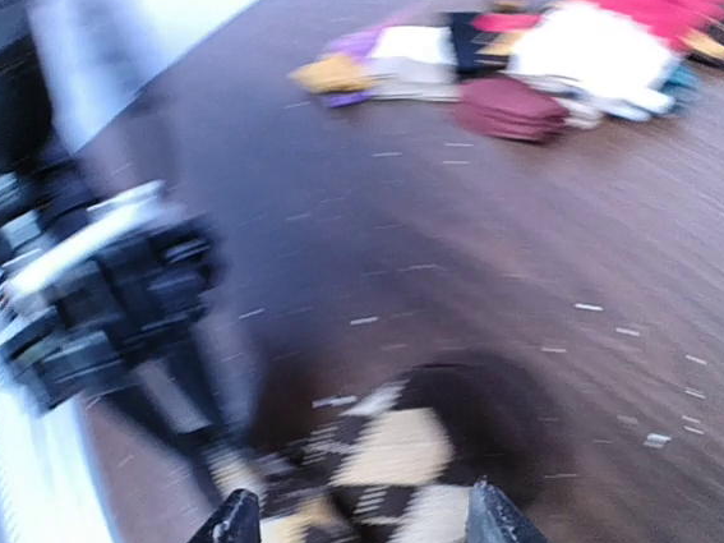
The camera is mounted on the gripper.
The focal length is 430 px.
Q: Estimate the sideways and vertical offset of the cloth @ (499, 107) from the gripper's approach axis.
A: 0.082 m to the right, 0.086 m up
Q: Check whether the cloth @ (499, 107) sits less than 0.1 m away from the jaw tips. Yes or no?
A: no
